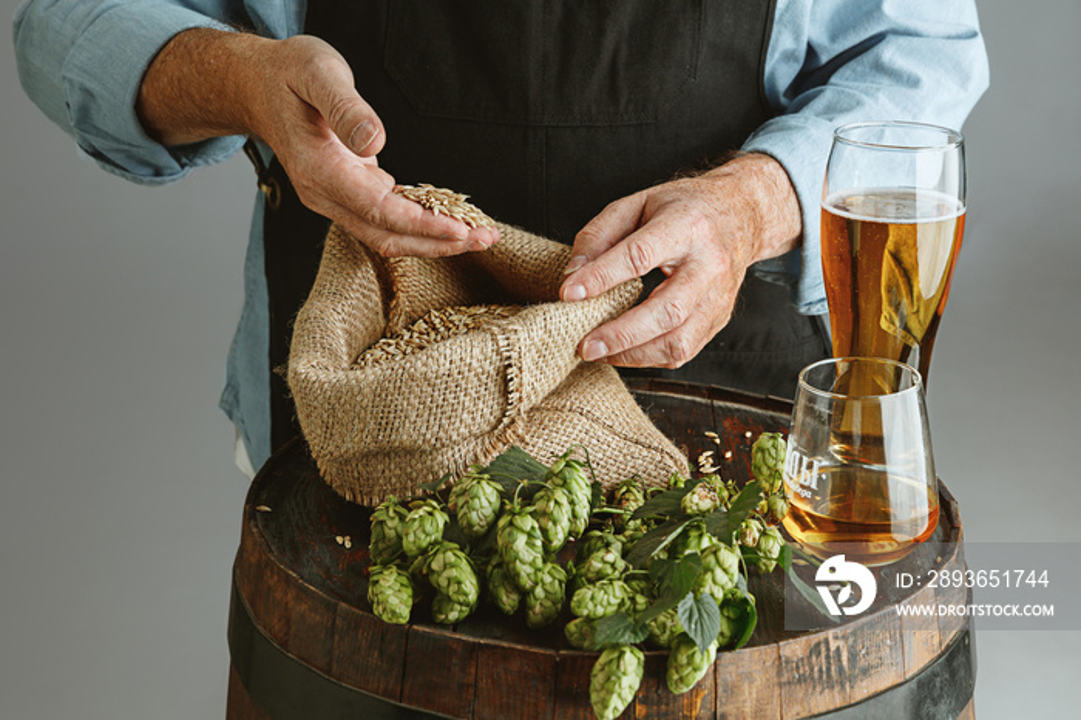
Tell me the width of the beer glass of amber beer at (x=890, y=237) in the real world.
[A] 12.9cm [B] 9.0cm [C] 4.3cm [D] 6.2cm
[B]
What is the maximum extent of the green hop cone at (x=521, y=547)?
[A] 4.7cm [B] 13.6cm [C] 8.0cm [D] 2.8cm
[A]
